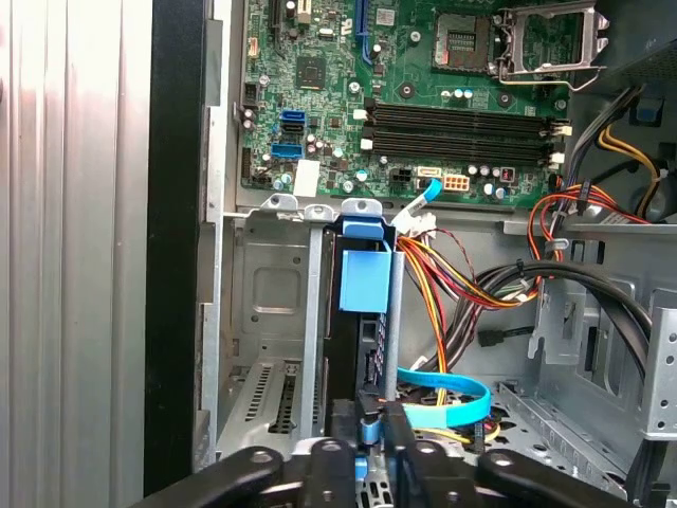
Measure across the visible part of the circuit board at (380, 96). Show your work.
Actual size ≈ 23.8 cm
Opposite edges: (245, 90), (565, 106)
Size in pixels = √((565 - 245)² + (106 - 90)²) = 320 px
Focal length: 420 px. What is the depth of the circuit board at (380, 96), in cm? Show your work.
Depth = focal length × actual size / size in pixels = 420 × 23.8 / 320 = 31.2 cm
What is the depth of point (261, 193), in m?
0.32
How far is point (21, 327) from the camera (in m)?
0.33
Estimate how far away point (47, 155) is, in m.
0.32
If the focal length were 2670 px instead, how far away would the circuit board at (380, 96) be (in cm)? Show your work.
Depth = focal length × actual size / size in pixels = 2670 × 23.8 / 320 = 198.6 cm
